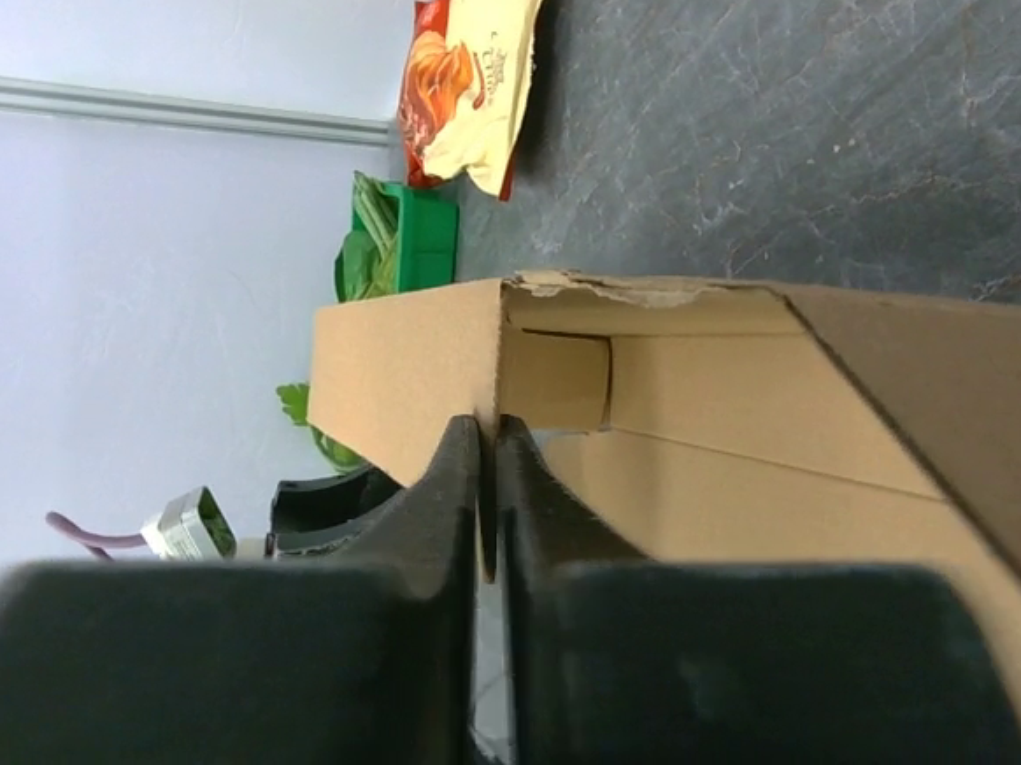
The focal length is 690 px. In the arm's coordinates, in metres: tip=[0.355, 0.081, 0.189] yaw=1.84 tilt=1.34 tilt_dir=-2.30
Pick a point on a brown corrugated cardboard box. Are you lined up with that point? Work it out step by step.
Brown corrugated cardboard box: pixel (753, 421)
Spot straight below the gripper: (996, 411)
Gap right in the picture ≈ -0.111 m
Gap up in the picture ≈ -0.007 m
Picture right, in the arm's axes = (cos(yaw), sin(yaw)) = (cos(1.84), sin(1.84)) = (-0.266, 0.964)
Picture up, in the arm's axes = (-sin(yaw), cos(yaw)) = (-0.964, -0.266)
Move = gap right × picture right + gap up × picture up = -0.111 × (-0.266, 0.964) + (-0.007) × (-0.964, -0.266) = (0.036, -0.105) m
Target = tip + move = (0.355, 0.081) + (0.036, -0.105) = (0.391, -0.024) m
Length of the move = √(0.036² + (-0.105)²) = 0.111 m
Lined up (within 0.02 m)? 0.111 ≥ 0.02, so no
